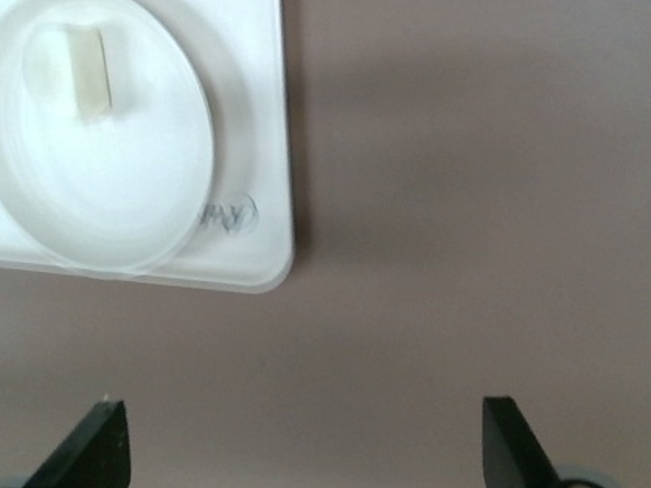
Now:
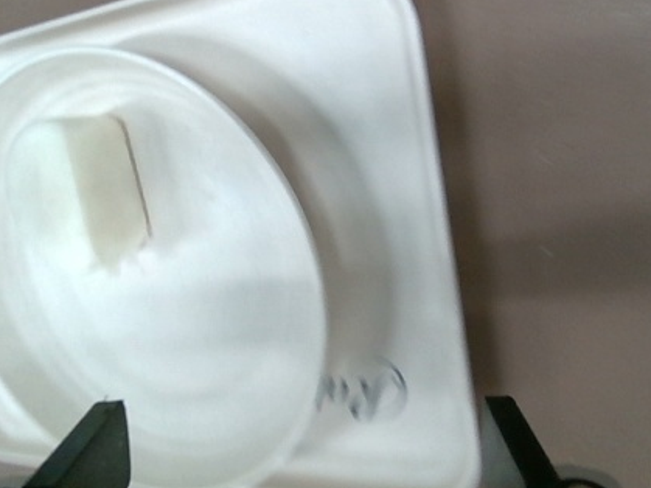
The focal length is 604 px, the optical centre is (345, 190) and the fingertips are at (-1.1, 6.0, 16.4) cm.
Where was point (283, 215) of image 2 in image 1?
[196, 105]
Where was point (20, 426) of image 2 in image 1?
out of view
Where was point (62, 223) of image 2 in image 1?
[60, 89]
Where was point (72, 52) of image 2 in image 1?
out of view
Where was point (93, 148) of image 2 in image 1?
[83, 46]
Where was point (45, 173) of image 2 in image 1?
[52, 57]
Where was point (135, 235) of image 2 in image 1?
[101, 104]
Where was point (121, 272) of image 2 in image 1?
[87, 130]
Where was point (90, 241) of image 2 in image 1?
[76, 102]
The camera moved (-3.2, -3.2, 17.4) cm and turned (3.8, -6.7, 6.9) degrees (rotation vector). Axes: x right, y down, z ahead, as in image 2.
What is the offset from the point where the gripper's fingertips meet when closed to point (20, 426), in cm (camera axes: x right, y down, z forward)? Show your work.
Same point in image 1: out of view, so can't triangulate
Depth by eye ≈ 34.4 cm
Right of the camera ≈ -18.7 cm
Down from the camera ≈ 13.6 cm
Offset = (right, down, depth) - fingertips = (-18.7, 13.6, 34.4) - (-1.1, 6.0, 16.4) = (-17.6, 7.6, 18.0) cm
If I closed now, would that point be between the fingertips? no
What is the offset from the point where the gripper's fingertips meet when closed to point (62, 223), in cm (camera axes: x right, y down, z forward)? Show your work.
Same point in image 1: (60, 89)
Lens distortion: small
With the camera's turn undone = (60, 89) rotated by (-3.8, 6.7, -6.9) degrees = (137, 162)
Parallax in x = 137 - 62 = 75 px
Pixels from centre = 137 - 345 = -208 px
Depth = (focal length × move right - pixels from centre × move ahead) / parallax = (604 × (-3.2) - (-208) × 17.4) / 75 = (-1932.8 - (-3619.2)) / 75 = 1686.4 / 75 = 22.5 cm
Right of the camera = (x - centre x) × depth / focal length = (62 - 345) × 22.5 / 604 = -10.5 cm
Down from the camera = (y - centre y) × depth / focal length = (223 - 190) × 22.5 / 604 = 1.2 cm
Offset = (right, down, depth) - fingertips = (-10.5, 1.2, 22.5) - (-1.1, 6.0, 16.4) = (-9.4, -4.8, 6.1) cm
If I closed now, would that point be between the fingertips? no
